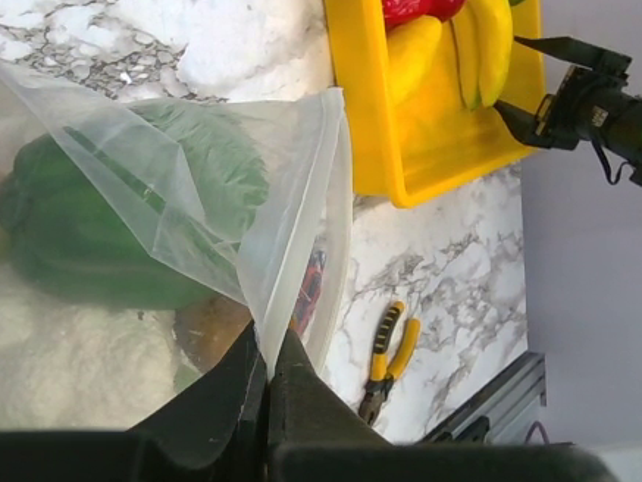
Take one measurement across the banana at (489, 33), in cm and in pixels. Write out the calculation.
Physical size ≈ 4.1 cm
Edge pixels: (476, 35), (512, 30)
Apparent size = sqrt((512 - 476)^2 + (35 - 30)^2) = 36 px
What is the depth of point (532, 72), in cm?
73.0
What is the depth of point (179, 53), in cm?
39.6
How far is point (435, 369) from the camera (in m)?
0.685
